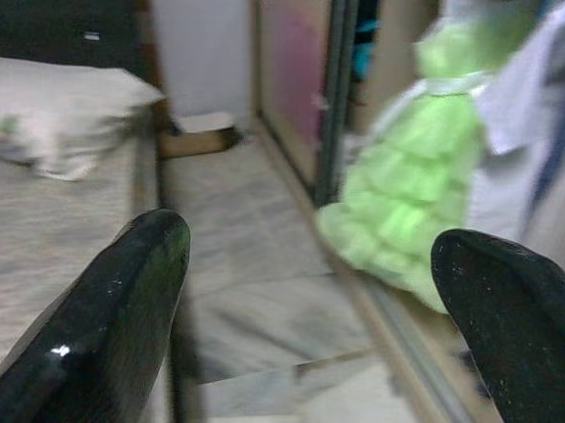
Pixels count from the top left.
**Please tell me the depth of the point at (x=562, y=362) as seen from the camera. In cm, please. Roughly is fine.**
Estimated at 6cm.

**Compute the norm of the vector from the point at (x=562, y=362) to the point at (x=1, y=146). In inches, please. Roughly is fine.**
approx 40in

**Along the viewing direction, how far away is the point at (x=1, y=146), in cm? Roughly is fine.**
Roughly 84cm.

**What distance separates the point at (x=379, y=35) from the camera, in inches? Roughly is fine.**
Roughly 41in.

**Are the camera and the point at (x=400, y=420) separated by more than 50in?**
No.

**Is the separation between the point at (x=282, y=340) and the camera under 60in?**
Yes.

